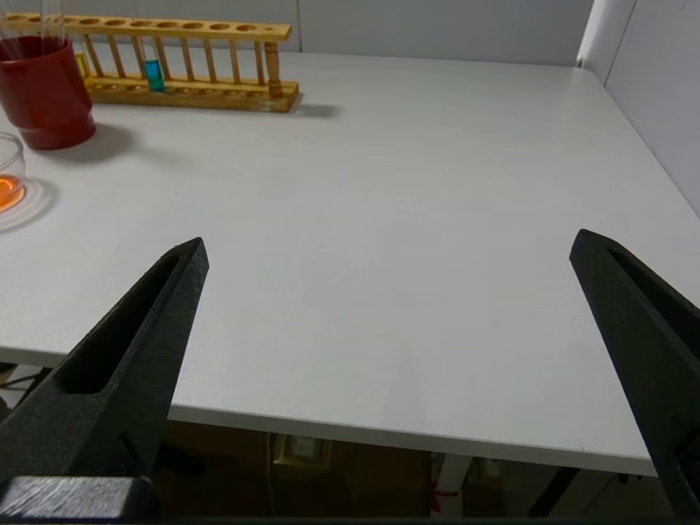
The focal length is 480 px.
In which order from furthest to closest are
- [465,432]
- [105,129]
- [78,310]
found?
1. [105,129]
2. [78,310]
3. [465,432]

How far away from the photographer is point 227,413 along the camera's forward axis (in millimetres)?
256

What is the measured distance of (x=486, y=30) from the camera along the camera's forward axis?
2.179ft

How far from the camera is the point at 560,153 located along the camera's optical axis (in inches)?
19.25

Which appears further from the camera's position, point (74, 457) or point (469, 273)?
point (469, 273)

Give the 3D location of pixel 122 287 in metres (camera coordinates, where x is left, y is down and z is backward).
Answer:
(0.158, 0.018, -0.328)

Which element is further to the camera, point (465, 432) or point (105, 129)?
point (105, 129)

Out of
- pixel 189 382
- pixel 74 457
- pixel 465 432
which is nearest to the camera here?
pixel 74 457

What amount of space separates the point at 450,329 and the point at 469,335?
0.013m

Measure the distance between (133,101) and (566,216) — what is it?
0.493 meters

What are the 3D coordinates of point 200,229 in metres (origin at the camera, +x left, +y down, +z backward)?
(0.119, -0.026, -0.381)

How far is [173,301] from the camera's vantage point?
103 millimetres

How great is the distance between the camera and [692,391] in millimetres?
79

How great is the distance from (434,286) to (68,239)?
284 millimetres

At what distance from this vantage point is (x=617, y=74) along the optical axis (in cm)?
59.3

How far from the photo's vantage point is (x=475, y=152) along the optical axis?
1.595 feet

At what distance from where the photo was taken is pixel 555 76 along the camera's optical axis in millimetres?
653

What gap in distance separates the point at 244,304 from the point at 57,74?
314 millimetres

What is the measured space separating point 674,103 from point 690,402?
1.614 ft

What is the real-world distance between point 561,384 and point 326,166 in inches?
11.42

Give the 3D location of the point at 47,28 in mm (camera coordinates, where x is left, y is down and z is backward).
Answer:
(326, -252, -512)

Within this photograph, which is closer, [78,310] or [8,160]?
[78,310]

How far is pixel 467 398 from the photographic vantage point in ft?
0.855
